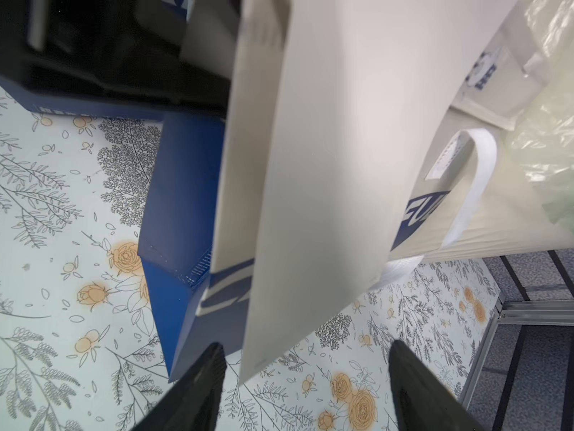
- estimated 3D distance, point (381, 305) to point (490, 132): 29 centimeters
- camera-to-point (78, 156) distance: 26 centimeters
- depth reading for point (381, 305): 36 centimeters
- lens-to-point (424, 330) distance: 39 centimeters
- range to point (264, 369): 27 centimeters
- lens-to-point (542, 301) distance: 50 centimeters
